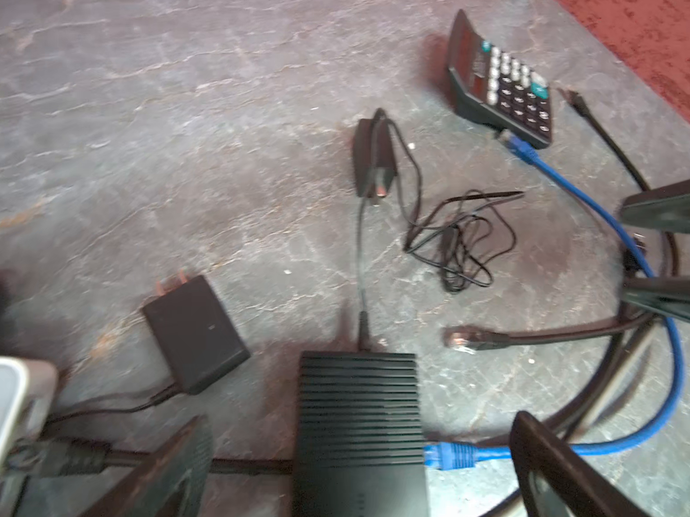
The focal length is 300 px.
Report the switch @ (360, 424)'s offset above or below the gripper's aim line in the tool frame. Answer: Down 5.2 cm.
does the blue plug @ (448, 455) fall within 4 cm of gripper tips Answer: No.
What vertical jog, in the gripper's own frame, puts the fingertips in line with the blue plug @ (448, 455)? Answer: Down 7.7 cm.
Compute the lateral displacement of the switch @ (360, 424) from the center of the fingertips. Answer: Right 0.1 cm.
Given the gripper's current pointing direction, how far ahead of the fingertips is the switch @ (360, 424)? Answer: 4.1 cm.
